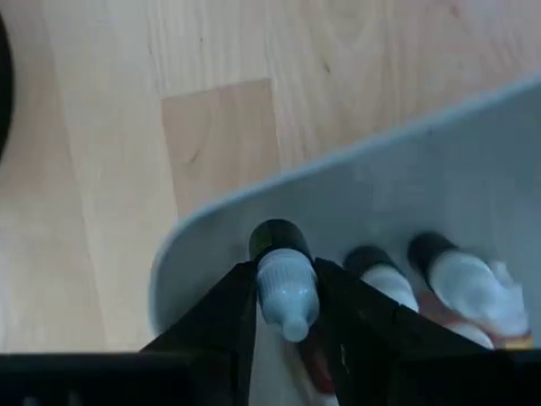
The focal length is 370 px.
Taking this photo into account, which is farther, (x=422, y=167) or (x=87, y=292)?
(x=87, y=292)

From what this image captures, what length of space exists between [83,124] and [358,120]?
11.3 centimetres

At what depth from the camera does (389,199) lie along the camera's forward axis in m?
0.14

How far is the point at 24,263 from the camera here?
162mm

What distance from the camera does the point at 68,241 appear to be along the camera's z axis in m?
0.16

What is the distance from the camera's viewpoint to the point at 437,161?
13.6 cm

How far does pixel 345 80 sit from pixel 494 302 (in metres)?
0.09

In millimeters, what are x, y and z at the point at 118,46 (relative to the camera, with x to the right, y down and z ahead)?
(-62, -63, 144)

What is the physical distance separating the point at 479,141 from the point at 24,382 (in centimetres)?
14.6

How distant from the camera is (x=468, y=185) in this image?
0.14m

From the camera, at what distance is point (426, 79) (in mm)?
136

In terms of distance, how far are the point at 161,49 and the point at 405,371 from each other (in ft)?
0.45

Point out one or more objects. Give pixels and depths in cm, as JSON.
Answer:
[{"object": "white-capped bottle", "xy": [285, 290], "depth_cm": 8.8}]

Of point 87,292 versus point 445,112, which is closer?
point 445,112

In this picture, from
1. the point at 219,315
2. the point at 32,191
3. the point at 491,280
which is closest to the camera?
the point at 219,315

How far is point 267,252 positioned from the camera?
0.10 meters

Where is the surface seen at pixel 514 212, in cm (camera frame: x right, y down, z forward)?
(8.9, 0.4, 13.9)

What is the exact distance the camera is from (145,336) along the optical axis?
0.529 feet
